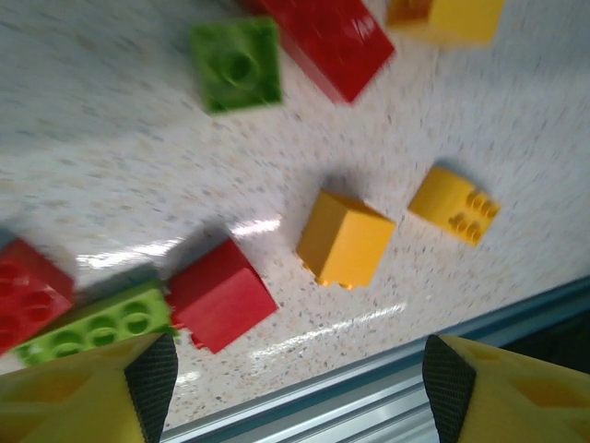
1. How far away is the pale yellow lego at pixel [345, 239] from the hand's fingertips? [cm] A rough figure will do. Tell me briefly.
Something like 9 cm.
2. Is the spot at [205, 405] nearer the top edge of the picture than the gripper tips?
No.
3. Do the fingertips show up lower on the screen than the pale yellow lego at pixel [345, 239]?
Yes.
